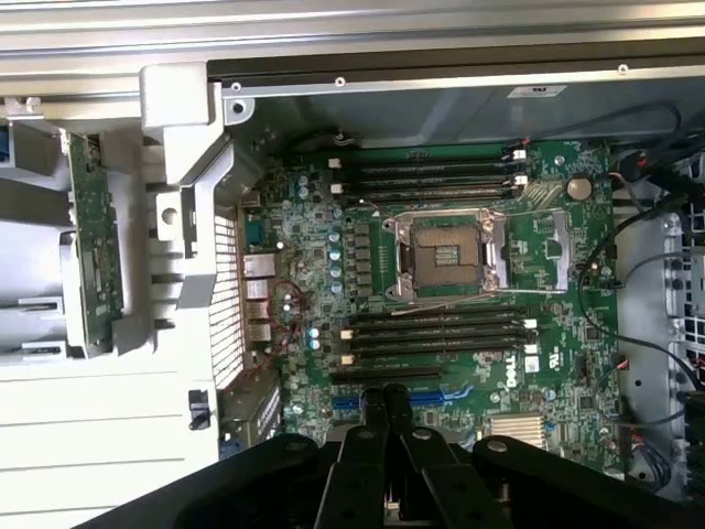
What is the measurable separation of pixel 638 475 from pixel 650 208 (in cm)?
22.6

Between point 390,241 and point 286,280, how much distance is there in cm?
9.1

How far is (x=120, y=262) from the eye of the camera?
359 mm

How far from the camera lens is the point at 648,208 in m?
0.359

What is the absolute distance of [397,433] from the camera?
0.114m

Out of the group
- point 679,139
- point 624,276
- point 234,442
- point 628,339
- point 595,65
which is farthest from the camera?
point 624,276

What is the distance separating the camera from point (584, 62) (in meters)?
0.207

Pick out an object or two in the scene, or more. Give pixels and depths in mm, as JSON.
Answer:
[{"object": "motherboard", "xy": [441, 288], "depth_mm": 359}]

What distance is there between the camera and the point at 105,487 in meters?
0.381

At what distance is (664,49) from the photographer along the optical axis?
208 millimetres

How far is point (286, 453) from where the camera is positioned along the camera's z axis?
0.321 feet

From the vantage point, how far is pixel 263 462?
0.306 ft

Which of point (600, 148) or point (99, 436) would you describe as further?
point (99, 436)

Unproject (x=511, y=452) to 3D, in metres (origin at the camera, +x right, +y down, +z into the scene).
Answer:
(0.037, 0.042, 0.099)

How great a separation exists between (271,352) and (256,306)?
4.1 cm

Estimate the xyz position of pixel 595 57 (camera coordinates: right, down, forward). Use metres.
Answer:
(0.117, -0.102, 0.206)

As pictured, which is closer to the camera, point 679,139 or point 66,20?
point 679,139

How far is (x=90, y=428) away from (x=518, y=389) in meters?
0.374
